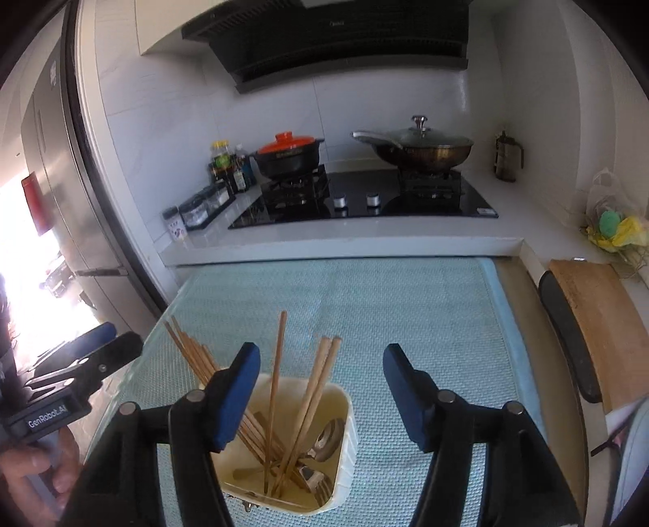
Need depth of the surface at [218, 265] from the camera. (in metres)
0.652

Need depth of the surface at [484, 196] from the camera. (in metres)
0.599

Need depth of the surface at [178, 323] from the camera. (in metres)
0.499

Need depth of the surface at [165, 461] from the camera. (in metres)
0.254

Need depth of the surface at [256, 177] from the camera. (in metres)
1.041

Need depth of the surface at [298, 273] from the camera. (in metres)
0.551

